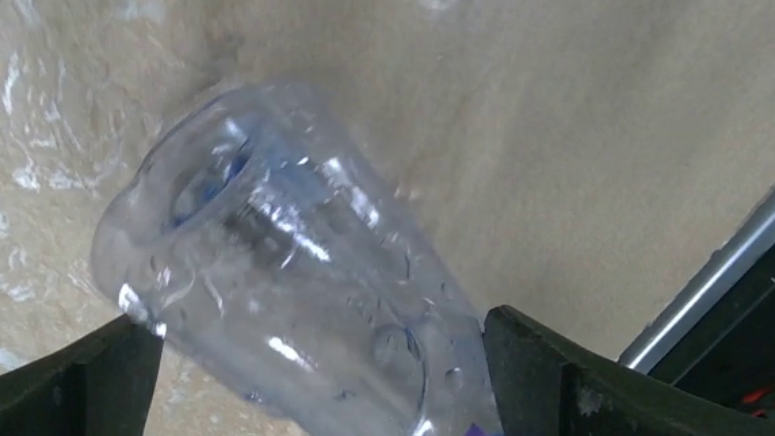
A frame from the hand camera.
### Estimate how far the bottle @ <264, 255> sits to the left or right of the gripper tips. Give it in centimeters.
left by 1.3 centimeters

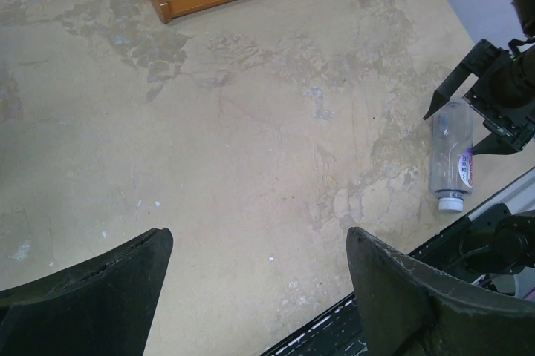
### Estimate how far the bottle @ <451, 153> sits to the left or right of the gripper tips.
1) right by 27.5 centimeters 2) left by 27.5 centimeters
1) right by 27.5 centimeters

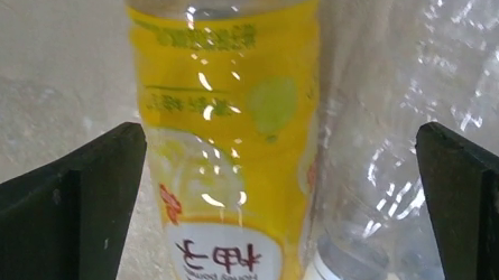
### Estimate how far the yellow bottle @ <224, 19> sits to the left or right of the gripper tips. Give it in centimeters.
left by 1.6 centimeters

